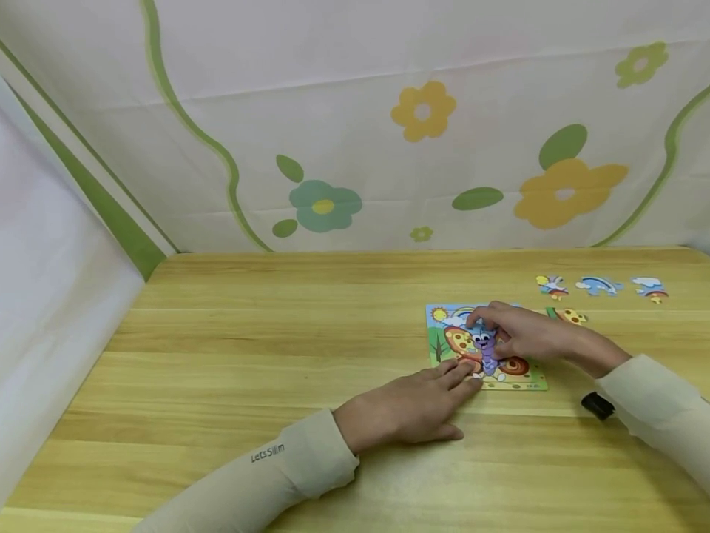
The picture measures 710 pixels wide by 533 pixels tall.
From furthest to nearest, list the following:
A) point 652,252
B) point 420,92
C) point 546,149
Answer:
point 652,252 > point 546,149 > point 420,92

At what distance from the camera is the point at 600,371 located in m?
0.369

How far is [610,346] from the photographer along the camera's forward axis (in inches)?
14.56

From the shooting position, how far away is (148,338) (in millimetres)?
565

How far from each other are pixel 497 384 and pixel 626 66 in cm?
44.5

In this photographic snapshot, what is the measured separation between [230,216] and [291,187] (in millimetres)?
146

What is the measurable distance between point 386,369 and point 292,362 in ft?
0.462

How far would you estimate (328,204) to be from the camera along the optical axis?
58.2 cm

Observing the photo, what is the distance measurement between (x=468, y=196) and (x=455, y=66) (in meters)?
0.212

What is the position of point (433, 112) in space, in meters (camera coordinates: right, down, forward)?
(0.101, -0.219, 0.439)

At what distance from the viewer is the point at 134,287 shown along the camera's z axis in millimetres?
622

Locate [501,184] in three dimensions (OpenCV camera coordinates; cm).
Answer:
(22.4, -14.0, 52.2)

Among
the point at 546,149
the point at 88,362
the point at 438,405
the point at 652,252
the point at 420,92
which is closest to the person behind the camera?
the point at 438,405

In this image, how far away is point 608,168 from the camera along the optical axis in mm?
490

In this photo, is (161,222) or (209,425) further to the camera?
(161,222)

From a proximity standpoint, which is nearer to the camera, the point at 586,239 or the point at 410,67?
the point at 410,67

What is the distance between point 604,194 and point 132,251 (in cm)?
82.9

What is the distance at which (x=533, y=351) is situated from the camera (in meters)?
0.408

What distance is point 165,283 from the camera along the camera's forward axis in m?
0.648

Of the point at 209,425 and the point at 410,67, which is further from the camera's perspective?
the point at 209,425

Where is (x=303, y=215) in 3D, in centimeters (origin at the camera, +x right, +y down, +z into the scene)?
(-8.9, -9.9, 60.2)

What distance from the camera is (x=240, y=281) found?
0.638 meters

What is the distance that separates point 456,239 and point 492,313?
208 mm
